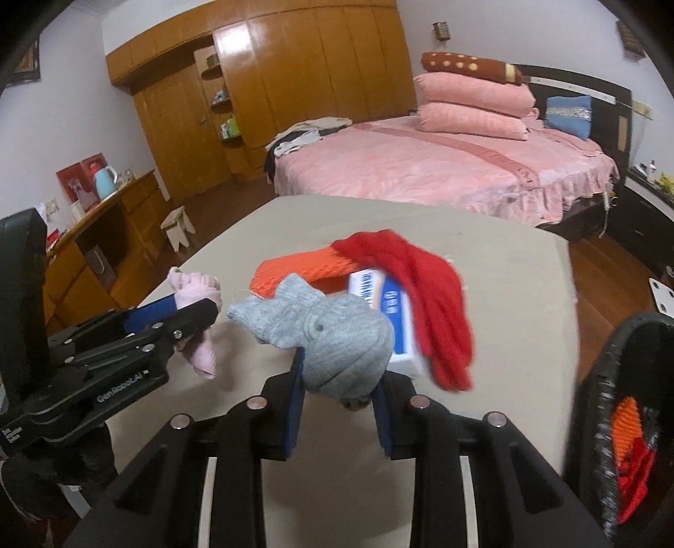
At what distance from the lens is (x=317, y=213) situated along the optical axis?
453 millimetres

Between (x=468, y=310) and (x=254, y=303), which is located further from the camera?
(x=468, y=310)

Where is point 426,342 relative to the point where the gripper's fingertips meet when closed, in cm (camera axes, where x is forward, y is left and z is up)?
(5.1, -6.5, -0.4)

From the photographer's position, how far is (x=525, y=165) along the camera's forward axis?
2.177 ft

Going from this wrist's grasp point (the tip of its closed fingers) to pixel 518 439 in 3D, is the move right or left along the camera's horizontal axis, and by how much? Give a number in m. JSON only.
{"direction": "right", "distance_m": 0.052}

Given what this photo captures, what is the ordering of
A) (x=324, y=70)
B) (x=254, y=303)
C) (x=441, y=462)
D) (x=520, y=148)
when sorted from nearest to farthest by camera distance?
(x=441, y=462), (x=254, y=303), (x=520, y=148), (x=324, y=70)

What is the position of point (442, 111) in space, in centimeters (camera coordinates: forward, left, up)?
(100.2, -53.1, 89.1)

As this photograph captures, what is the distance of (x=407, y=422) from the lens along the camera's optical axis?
0.07m

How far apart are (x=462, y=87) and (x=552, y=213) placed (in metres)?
0.73

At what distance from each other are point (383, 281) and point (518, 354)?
139 millimetres

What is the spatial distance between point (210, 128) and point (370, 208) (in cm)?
341.7

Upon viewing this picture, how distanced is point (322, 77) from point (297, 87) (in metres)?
0.33

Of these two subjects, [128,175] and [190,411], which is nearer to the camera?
[190,411]

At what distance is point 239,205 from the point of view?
232.2 centimetres

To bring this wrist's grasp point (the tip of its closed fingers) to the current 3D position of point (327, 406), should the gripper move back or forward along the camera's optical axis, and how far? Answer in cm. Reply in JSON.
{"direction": "forward", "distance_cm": 5.9}

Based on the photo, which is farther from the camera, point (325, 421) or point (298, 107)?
point (298, 107)

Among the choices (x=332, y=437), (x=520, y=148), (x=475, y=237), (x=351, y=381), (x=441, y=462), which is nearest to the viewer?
(x=441, y=462)

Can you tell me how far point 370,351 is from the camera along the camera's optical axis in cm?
8.9

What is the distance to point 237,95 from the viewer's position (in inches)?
84.62

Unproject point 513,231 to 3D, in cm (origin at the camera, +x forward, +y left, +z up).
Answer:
(30.6, -25.5, 8.2)

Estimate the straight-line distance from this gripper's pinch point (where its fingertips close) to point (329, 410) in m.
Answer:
0.08

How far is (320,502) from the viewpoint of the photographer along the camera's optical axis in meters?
0.13

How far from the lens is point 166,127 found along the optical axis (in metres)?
2.38

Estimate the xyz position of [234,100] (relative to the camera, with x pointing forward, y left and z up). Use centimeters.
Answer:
(216.7, 115.5, 210.5)

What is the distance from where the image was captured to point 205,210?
250.6 cm

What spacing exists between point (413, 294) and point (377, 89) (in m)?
3.50

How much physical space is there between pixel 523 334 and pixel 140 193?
2228mm
